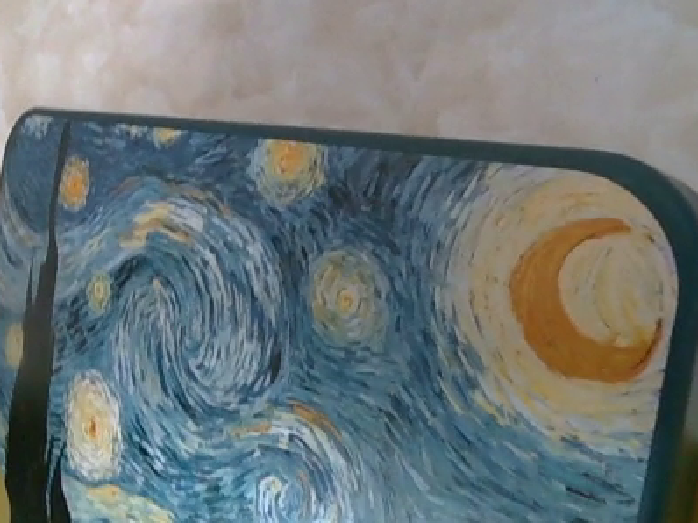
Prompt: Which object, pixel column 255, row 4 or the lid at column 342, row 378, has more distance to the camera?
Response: pixel column 255, row 4

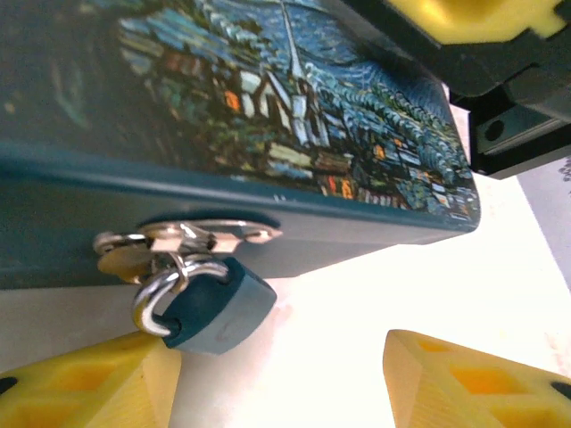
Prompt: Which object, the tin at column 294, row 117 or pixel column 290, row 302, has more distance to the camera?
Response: pixel column 290, row 302

